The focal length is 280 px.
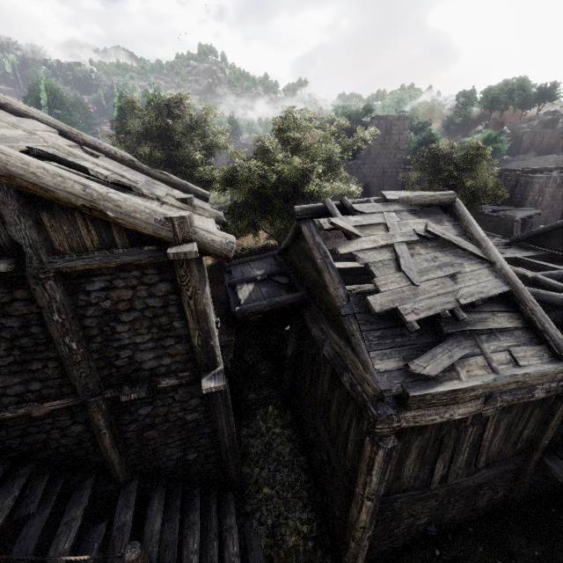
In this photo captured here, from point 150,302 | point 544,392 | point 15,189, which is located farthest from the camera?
point 544,392

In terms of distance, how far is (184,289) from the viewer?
217 inches

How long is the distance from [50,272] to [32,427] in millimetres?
3546

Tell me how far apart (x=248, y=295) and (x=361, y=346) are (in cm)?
502

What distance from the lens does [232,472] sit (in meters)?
7.88

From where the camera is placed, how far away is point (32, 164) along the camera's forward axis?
430 centimetres

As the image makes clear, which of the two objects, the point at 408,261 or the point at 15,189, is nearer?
the point at 15,189

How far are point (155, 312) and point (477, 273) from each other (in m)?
7.89

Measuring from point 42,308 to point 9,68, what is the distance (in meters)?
113

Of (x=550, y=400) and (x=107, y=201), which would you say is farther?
(x=550, y=400)

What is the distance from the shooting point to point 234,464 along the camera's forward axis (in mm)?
7816

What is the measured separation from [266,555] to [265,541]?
0.93 feet

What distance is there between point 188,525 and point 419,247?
9.09m

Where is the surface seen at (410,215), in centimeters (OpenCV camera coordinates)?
(377, -192, 824)

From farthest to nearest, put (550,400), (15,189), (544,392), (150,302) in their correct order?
(550,400) > (544,392) > (150,302) > (15,189)

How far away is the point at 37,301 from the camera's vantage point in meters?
4.94

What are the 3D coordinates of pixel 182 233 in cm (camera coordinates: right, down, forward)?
(-180, -87, 511)

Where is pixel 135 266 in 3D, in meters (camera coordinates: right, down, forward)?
(-2.73, -0.29, 5.27)

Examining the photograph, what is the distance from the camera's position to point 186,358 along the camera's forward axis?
6.22 m

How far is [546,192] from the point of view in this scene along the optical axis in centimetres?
2791

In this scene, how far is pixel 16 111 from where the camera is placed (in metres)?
7.28

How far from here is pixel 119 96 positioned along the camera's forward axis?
36.8m
